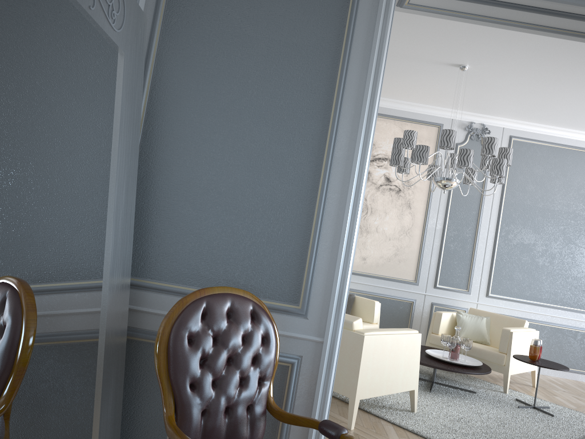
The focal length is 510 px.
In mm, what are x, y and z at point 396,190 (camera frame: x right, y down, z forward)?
(1167, -232, 5701)

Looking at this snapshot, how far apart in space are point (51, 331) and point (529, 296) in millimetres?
5457

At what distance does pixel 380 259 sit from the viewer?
5663 mm

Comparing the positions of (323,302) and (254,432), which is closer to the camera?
(254,432)

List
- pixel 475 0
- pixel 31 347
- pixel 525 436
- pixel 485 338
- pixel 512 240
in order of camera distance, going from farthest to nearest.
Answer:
pixel 512 240 > pixel 485 338 > pixel 525 436 > pixel 475 0 > pixel 31 347

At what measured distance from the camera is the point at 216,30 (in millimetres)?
2074

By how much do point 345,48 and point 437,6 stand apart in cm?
57

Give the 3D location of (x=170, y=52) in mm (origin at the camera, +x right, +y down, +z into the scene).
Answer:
(-498, -644, 2069)

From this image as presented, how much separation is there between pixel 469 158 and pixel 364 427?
210 cm

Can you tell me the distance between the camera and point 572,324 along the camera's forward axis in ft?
18.5

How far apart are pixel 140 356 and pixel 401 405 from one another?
2197mm

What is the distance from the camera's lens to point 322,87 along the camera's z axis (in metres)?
2.06

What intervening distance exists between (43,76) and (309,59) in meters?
1.12

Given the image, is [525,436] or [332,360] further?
[525,436]

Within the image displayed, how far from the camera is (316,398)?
78.5 inches

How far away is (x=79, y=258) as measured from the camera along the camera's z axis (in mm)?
1492

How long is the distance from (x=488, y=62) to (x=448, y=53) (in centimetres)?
35

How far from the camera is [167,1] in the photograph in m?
2.08

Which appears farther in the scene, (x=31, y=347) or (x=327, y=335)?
(x=327, y=335)

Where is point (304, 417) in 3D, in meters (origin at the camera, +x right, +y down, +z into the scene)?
(0.04, 0.72, 1.75)

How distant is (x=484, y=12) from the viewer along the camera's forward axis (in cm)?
228

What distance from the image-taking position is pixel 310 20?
2.08 m

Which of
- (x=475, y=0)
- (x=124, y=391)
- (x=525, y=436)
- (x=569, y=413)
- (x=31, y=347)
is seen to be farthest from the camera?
(x=569, y=413)
